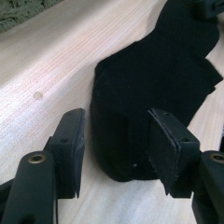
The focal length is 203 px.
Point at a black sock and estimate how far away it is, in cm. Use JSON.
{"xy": [160, 79], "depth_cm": 18.8}
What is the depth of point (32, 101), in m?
0.130
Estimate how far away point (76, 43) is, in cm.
16.6
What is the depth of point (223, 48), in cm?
28.2
